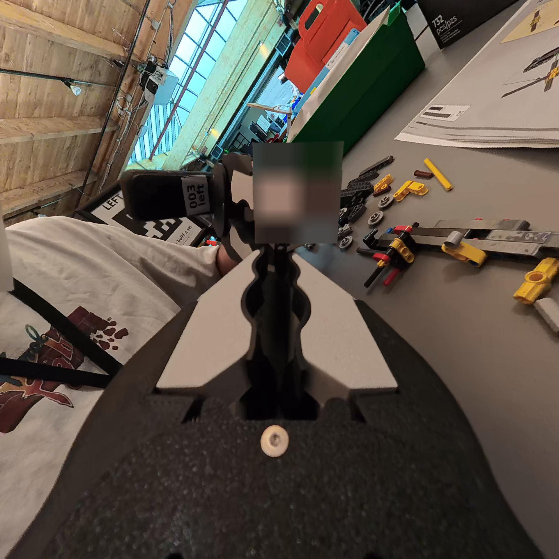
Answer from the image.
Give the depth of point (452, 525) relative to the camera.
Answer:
4 centimeters.
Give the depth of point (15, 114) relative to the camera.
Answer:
303 centimeters.
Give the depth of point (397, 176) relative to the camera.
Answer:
28 centimeters.
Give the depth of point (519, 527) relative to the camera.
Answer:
4 centimeters.
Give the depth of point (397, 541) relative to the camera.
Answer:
4 centimeters.
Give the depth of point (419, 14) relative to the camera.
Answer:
68 centimeters.
